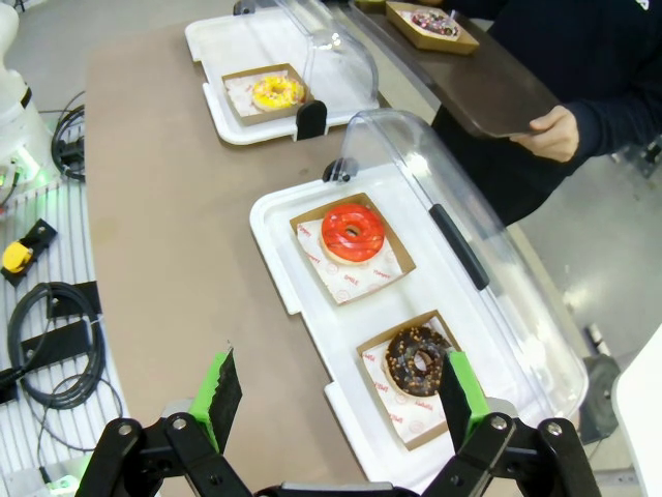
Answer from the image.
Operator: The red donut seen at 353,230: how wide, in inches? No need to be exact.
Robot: It measures about 3 in.
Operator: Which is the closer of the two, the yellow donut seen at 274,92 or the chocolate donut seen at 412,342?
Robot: Closer: the chocolate donut
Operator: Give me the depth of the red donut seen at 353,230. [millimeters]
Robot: 523 mm, roughly.
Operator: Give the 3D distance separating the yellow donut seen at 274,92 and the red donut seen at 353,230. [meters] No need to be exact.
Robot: 0.32 m
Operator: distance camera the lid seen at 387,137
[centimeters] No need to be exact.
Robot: The camera is 41 cm from the lid seen at 387,137.
